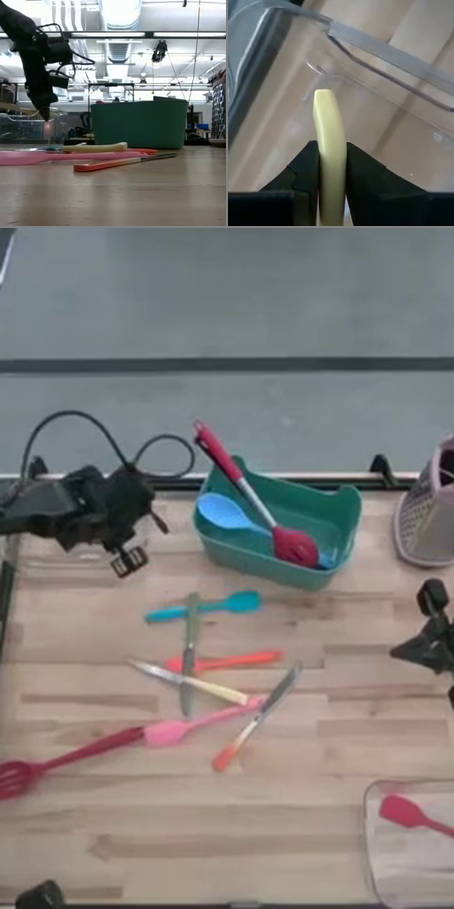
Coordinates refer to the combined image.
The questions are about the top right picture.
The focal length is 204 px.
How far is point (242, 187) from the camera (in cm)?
23.3
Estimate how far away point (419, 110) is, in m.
0.162
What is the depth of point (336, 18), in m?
0.188
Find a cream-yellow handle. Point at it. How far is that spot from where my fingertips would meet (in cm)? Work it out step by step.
Where the fingertips would meet: at (330, 150), depth ≈ 11.0 cm
Cream-yellow handle: at (328, 136), depth ≈ 8.6 cm
Ahead = object depth − fingertip depth = 8.6 − 11.0 = -2.4 cm
Right of the fingertips ≈ -0.3 cm
Down from the fingertips ≈ -1.0 cm
Distance = √(ahead² + right² + down²) = √((-2.4)² + (-0.3)² + (-1.0)²) = 2.6 cm
